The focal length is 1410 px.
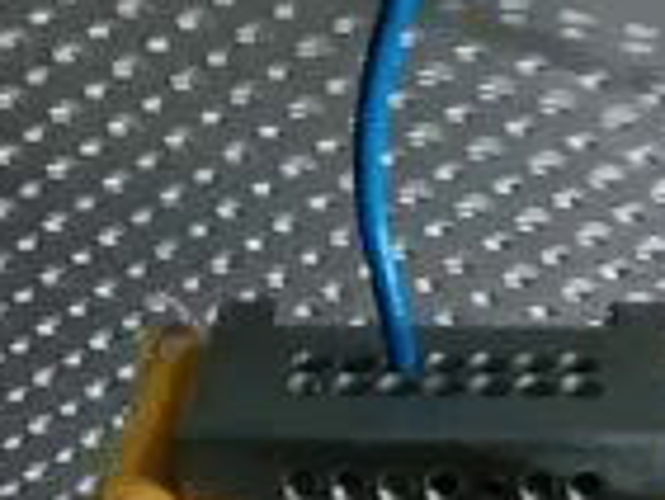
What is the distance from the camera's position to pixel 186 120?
477 mm

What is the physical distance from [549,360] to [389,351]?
1.4 centimetres

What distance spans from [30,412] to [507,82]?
217 mm

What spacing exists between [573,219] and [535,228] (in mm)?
13

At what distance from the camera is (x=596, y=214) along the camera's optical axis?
1.496 ft

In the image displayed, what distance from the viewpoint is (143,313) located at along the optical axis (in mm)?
505

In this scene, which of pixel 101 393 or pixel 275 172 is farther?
pixel 101 393

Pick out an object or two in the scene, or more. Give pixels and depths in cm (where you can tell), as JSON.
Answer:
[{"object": "blue cable", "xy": [389, 77]}, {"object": "connector", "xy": [436, 417], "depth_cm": 11.6}]

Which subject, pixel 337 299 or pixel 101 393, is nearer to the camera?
pixel 337 299

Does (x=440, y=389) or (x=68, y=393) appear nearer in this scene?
(x=440, y=389)

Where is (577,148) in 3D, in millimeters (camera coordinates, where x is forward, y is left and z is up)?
(451, -79, 33)

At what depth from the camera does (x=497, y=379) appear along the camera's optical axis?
120 mm

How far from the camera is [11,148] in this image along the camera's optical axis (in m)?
0.497

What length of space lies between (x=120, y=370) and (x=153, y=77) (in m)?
0.109

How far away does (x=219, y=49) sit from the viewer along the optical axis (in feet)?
1.531

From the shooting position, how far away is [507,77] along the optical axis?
448 millimetres

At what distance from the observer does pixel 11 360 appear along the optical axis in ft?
1.718

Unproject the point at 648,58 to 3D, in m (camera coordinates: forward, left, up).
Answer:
(0.437, -0.098, 0.060)
